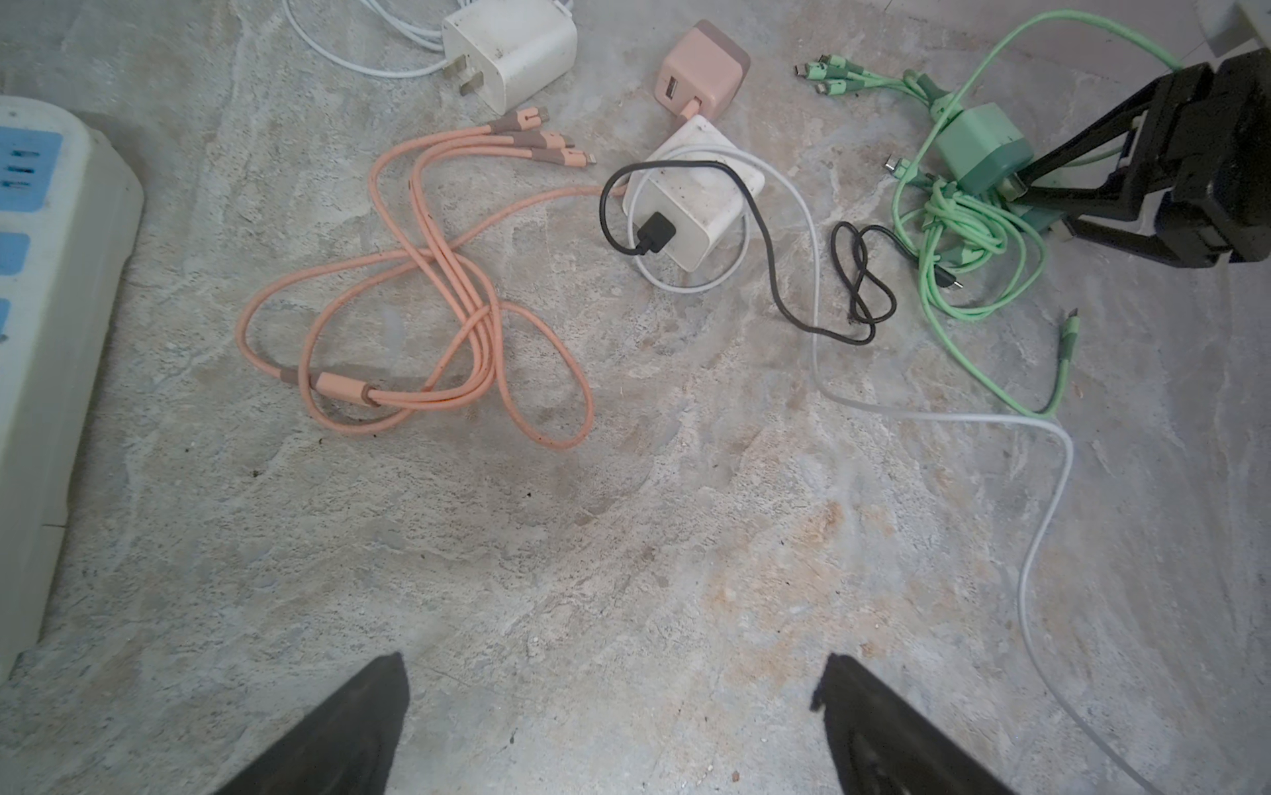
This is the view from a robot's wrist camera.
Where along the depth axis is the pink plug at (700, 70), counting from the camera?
263 mm
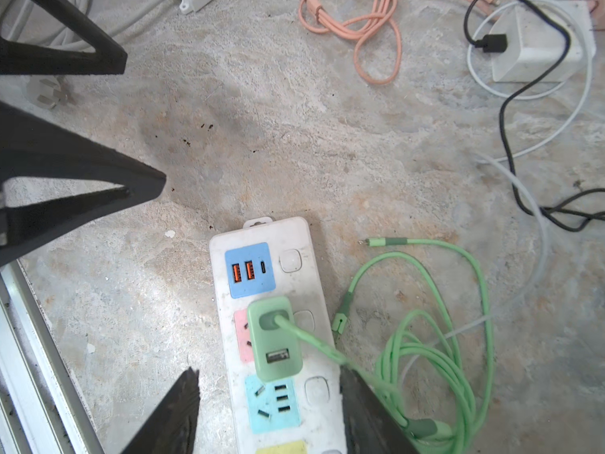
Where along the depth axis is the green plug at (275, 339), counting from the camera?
147 mm
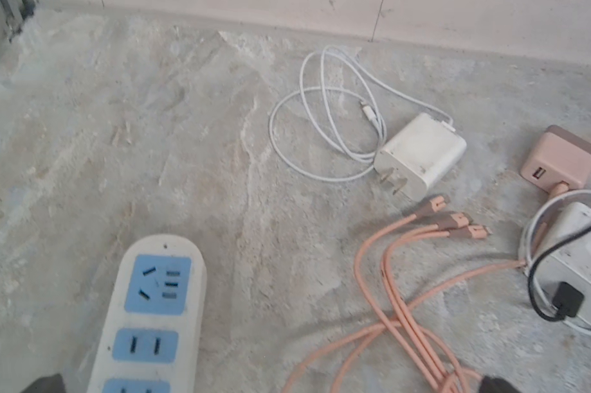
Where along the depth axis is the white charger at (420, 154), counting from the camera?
333 mm
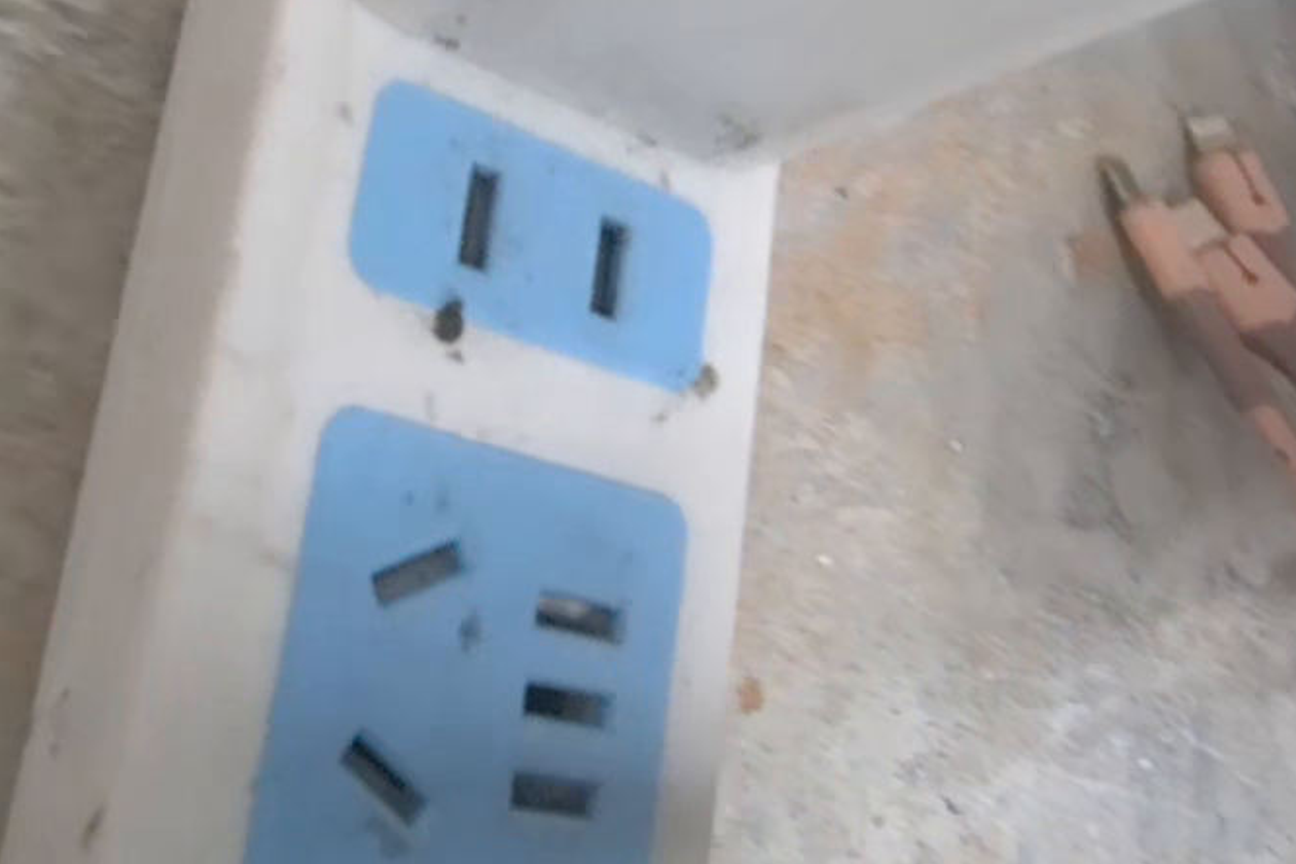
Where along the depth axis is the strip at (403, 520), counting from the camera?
95 mm
